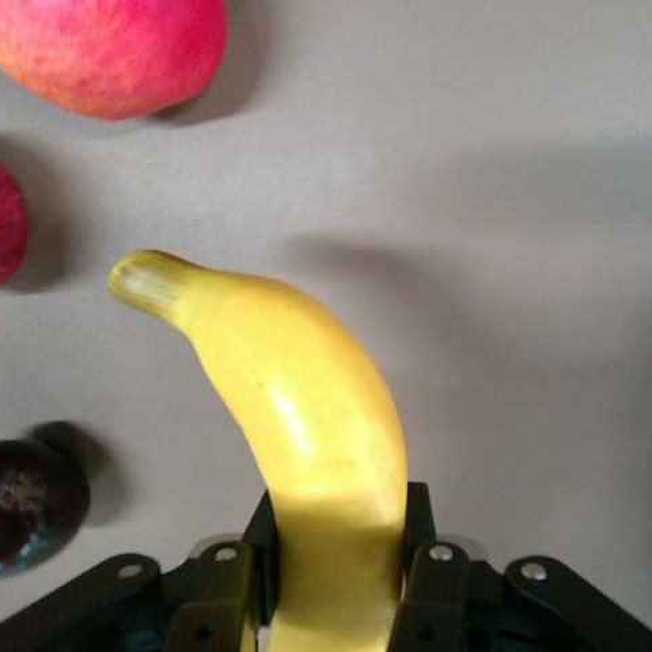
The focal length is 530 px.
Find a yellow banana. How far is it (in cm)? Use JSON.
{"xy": [307, 406], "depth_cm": 11.8}
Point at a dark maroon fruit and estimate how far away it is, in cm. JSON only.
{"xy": [10, 503], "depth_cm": 21.9}
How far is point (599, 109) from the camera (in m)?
0.198
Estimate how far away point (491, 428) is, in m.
0.236
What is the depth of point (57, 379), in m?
0.253
